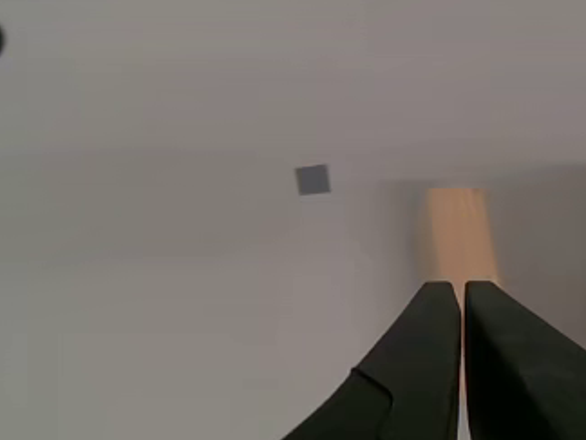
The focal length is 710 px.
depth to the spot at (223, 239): 49 cm
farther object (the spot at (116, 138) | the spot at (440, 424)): the spot at (116, 138)
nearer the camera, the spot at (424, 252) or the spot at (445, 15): the spot at (424, 252)
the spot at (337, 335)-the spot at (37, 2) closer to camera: the spot at (337, 335)
